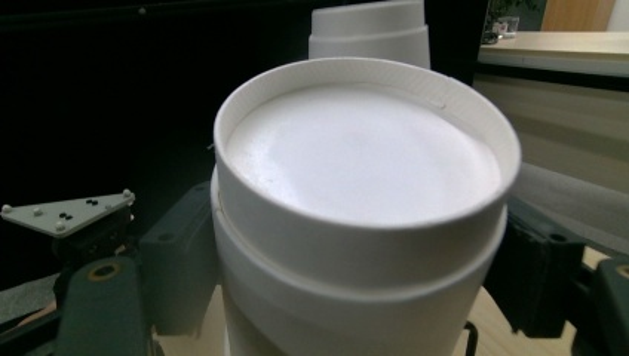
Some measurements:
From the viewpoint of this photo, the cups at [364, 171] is 7.4 centimeters away.
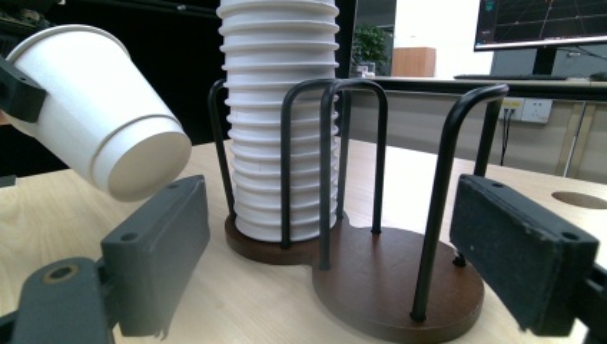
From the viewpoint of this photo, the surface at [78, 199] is 35.0 centimeters away.
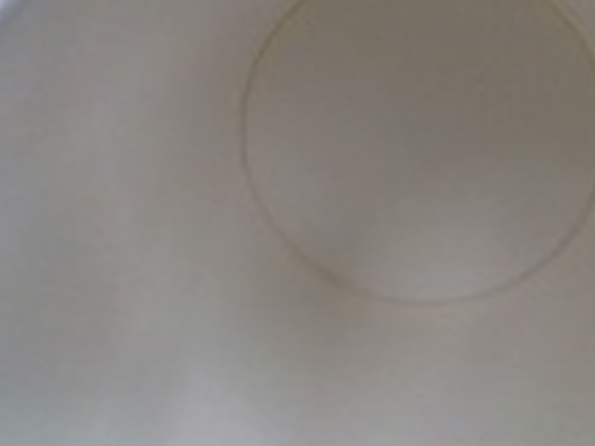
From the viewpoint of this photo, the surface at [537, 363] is 9.2 centimeters away.
